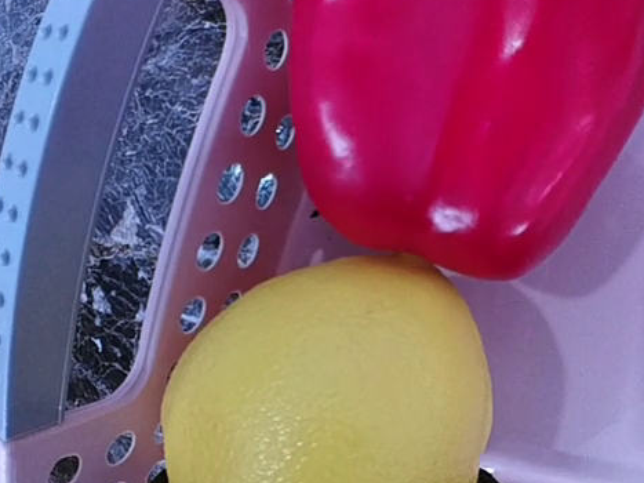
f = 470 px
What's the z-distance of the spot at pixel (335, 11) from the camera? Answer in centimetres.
6.1 centimeters.
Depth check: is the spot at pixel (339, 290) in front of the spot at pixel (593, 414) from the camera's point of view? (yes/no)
yes
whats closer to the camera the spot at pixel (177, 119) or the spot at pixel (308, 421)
The spot at pixel (308, 421), by the look of it.
